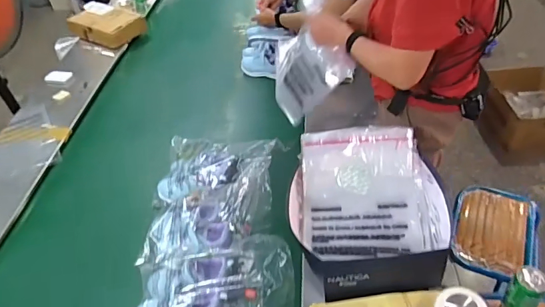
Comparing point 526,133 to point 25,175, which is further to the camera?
point 526,133

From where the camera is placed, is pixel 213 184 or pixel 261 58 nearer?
pixel 213 184

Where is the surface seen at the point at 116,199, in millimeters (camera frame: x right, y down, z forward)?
(-446, 132, 1215)

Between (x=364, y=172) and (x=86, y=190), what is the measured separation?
2.592 ft

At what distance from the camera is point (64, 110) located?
1434 mm

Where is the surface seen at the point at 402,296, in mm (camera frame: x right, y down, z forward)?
(256, 283, 812)

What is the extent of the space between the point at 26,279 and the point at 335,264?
766 millimetres

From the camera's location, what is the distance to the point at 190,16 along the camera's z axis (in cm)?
214.5

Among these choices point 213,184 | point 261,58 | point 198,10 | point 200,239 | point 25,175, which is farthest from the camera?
point 198,10

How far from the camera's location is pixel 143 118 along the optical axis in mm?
1382

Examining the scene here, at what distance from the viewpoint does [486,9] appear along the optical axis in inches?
32.04

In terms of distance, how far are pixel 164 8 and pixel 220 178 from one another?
140.6 centimetres

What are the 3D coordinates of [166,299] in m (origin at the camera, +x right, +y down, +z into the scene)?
(-0.214, 0.294, 0.851)

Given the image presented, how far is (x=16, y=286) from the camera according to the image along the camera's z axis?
103.1 cm

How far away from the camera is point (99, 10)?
1755 mm

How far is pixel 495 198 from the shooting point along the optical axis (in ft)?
4.01

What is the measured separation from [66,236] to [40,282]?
0.13 metres

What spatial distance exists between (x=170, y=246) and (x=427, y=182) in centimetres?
60.8

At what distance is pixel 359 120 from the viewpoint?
1.26 meters

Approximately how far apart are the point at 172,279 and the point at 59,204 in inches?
20.19

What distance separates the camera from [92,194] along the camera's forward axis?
1215 millimetres

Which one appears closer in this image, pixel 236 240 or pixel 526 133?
pixel 236 240

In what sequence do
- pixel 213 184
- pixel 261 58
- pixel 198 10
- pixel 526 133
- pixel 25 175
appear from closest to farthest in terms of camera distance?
1. pixel 213 184
2. pixel 25 175
3. pixel 261 58
4. pixel 526 133
5. pixel 198 10
